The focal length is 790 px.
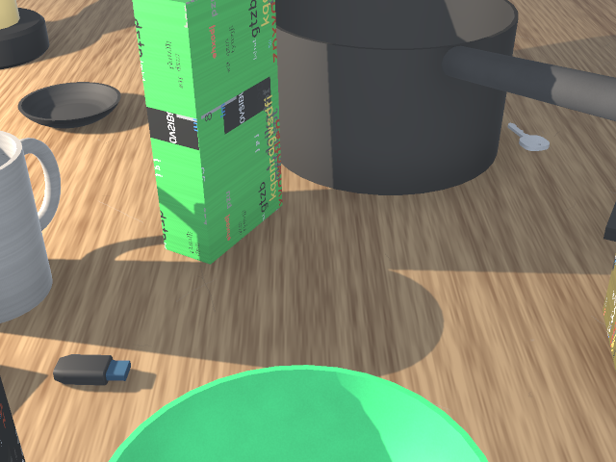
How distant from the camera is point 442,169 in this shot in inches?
23.34

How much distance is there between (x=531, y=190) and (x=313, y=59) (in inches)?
7.72

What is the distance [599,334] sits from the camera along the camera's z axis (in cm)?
45.4

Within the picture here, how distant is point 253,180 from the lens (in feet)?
1.77

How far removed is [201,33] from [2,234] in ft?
0.53

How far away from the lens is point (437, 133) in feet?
1.88

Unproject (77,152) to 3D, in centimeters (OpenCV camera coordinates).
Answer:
(-19.4, -6.6, 66.7)

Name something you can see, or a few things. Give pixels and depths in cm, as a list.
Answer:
- pot [414,92]: 55.2 cm
- plug [89,370]: 42.1 cm
- bowl [69,104]: 74.4 cm

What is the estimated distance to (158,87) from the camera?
46.9 cm

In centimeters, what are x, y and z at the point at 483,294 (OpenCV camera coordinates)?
(11.0, 3.9, 48.9)

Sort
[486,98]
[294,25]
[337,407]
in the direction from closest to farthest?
[337,407] → [486,98] → [294,25]

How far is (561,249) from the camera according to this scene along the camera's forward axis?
1.740ft

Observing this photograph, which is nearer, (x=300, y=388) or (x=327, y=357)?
(x=300, y=388)

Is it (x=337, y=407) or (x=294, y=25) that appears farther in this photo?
(x=294, y=25)

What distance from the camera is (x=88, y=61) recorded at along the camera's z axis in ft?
2.81

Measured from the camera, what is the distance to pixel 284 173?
62.9 cm

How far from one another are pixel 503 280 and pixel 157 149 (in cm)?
23.5

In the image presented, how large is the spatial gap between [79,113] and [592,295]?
48.0 centimetres
